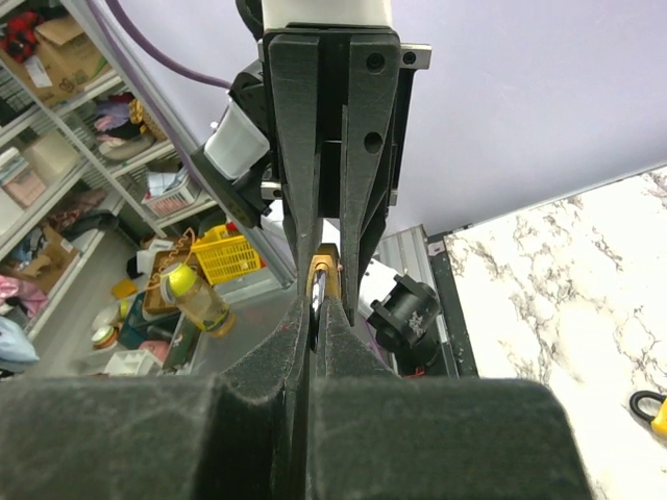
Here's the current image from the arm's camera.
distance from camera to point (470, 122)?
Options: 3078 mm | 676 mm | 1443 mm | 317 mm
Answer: 676 mm
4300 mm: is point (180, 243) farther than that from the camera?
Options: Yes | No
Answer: No
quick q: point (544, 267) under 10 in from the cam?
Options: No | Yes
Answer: No
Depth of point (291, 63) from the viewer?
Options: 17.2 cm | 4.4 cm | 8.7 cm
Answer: 17.2 cm
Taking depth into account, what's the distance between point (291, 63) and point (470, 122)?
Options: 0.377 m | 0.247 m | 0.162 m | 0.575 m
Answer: 0.575 m
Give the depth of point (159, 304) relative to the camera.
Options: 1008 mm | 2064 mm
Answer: 2064 mm
